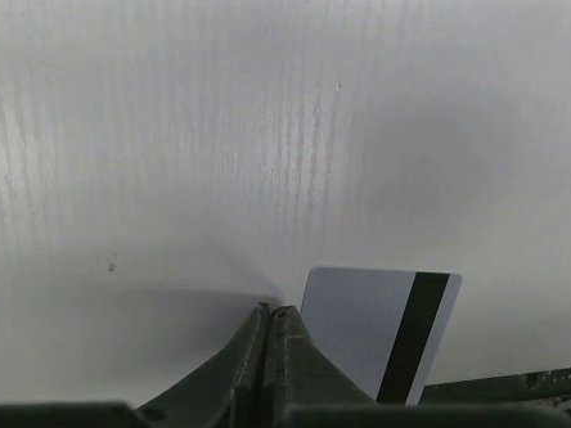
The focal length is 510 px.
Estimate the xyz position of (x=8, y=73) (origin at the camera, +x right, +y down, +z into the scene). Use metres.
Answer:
(-0.059, -0.030, 0.110)

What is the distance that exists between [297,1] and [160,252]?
7.1 centimetres

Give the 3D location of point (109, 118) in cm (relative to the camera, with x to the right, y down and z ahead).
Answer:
(-4.0, -2.2, 11.9)

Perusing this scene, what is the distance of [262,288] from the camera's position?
146 millimetres

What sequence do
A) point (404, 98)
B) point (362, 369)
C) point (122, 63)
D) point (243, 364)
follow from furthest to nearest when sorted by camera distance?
point (362, 369) → point (404, 98) → point (122, 63) → point (243, 364)

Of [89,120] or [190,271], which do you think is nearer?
[89,120]

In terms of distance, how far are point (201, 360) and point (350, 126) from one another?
8.1cm

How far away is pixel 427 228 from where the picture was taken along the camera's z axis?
0.153m

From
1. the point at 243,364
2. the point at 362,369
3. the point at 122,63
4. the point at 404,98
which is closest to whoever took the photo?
the point at 243,364

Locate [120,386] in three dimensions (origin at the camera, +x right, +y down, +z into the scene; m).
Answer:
(-0.049, 0.051, 0.145)

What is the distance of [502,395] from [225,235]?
0.134m

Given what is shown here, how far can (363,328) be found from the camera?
0.528 feet

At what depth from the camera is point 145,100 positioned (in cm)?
11.9

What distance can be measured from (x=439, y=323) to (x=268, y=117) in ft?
0.304

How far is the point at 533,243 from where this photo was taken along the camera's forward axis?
16.6cm

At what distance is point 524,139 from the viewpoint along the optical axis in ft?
0.491

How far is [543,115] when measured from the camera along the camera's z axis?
14.8 cm

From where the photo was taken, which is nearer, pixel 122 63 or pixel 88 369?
pixel 122 63

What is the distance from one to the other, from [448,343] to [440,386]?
19 millimetres

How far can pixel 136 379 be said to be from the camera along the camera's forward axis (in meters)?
0.146

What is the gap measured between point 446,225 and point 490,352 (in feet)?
0.197

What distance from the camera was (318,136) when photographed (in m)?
0.133

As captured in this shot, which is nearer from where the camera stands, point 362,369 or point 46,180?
point 46,180
